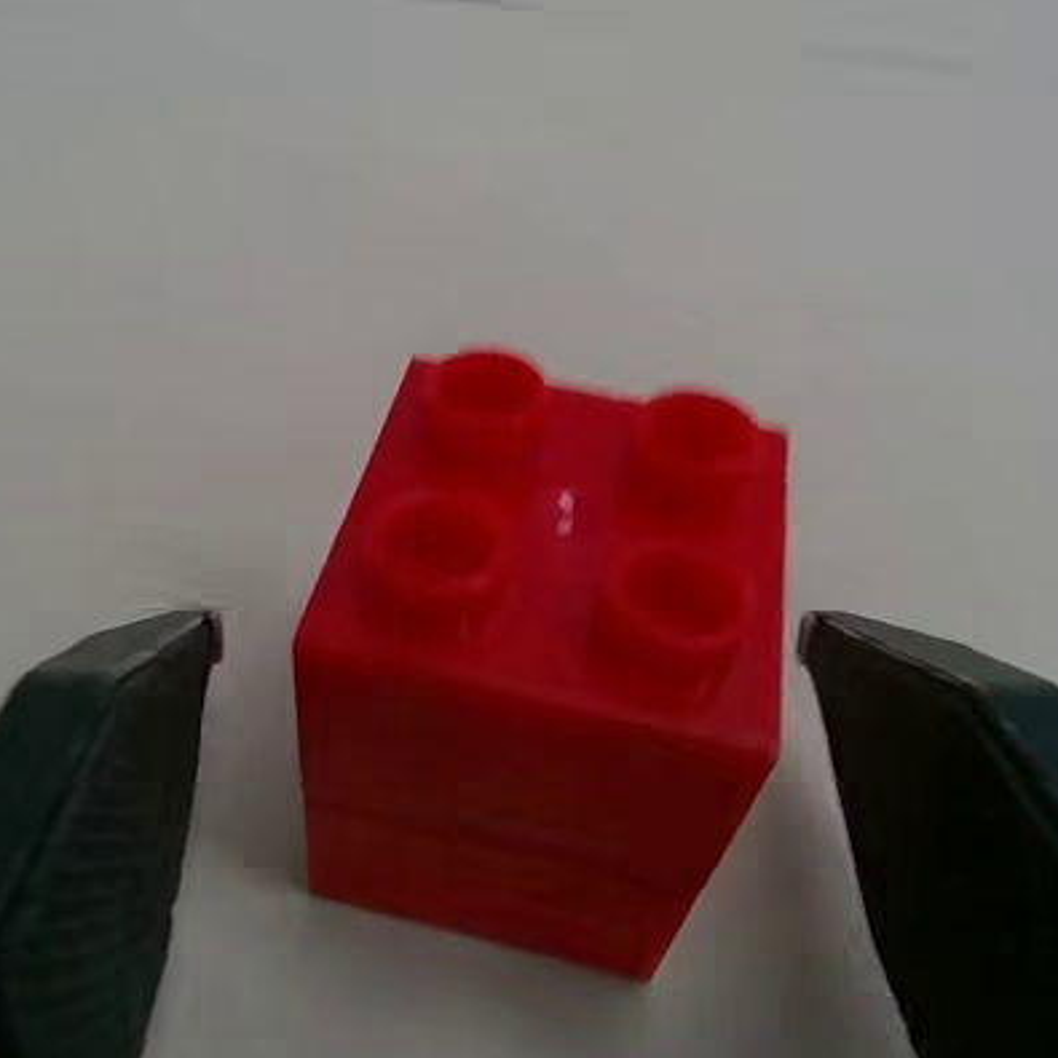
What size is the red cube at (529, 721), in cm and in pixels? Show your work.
True span ≈ 4.9 cm
Opposite edges: (475, 931), (614, 397)
Apparent span = √((614 - 475)² + (931 - 397)²) = 552 px
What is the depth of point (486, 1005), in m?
0.094
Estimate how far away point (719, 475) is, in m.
0.085
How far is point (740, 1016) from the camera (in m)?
0.093
